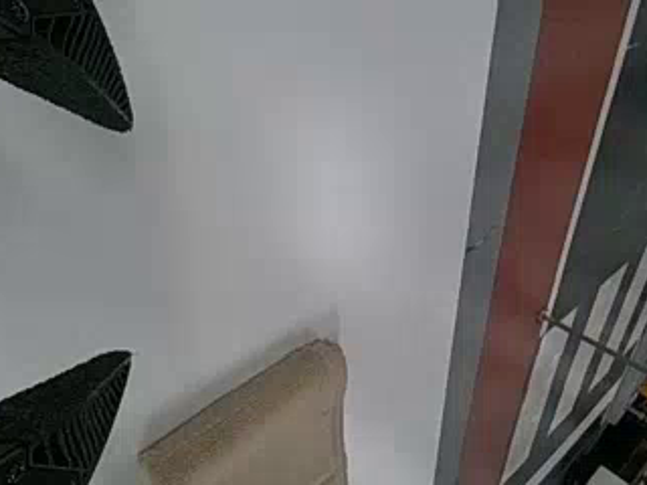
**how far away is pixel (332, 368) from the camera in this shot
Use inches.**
Approx. 14.5 inches.

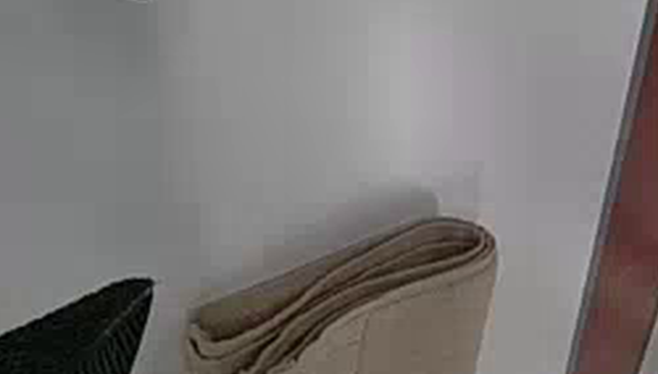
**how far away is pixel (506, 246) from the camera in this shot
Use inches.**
Approx. 17.6 inches.

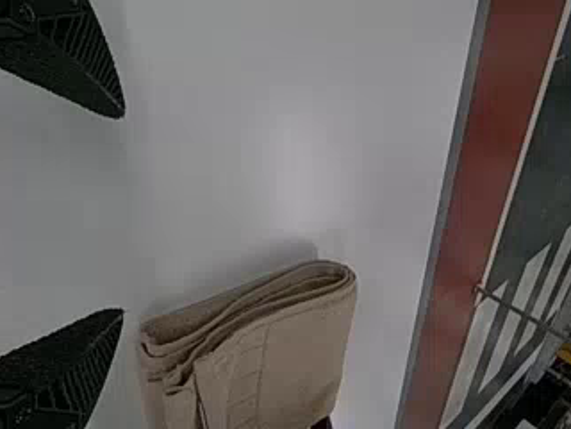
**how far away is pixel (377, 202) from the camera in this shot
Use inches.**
Approx. 15.5 inches.

